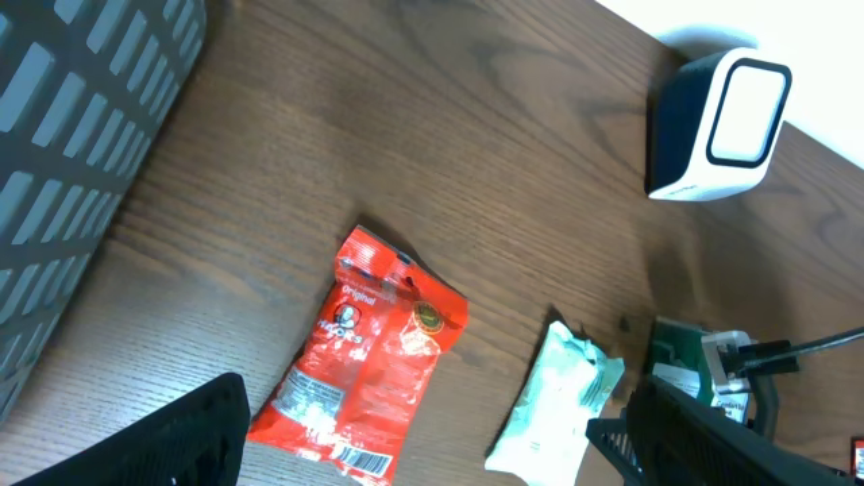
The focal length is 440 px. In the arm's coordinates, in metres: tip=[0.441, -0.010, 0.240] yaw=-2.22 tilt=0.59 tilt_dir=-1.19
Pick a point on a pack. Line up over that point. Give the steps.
Pack: pixel (556, 411)
Going straight down, the gripper lands at: (327, 303)
Gap right in the image ≈ 0.199 m
Gap up in the image ≈ -0.099 m
Image right, in the arm's axes = (cos(yaw), sin(yaw)) = (cos(-2.22), sin(-2.22)) = (-0.605, -0.797)
Image up, in the arm's axes = (-sin(yaw), cos(yaw)) = (0.797, -0.605)
Move = gap right × image right + gap up × image up = 0.199 × (-0.605, -0.797) + (-0.099) × (0.797, -0.605) = (-0.199, -0.099) m
Target = tip + move = (0.441, -0.010) + (-0.199, -0.099) = (0.242, -0.109) m
Length of the move = √((-0.199)² + (-0.099)²) = 0.222 m
Lined up already (within 0.02 m)? 0.222 ≥ 0.02, so no
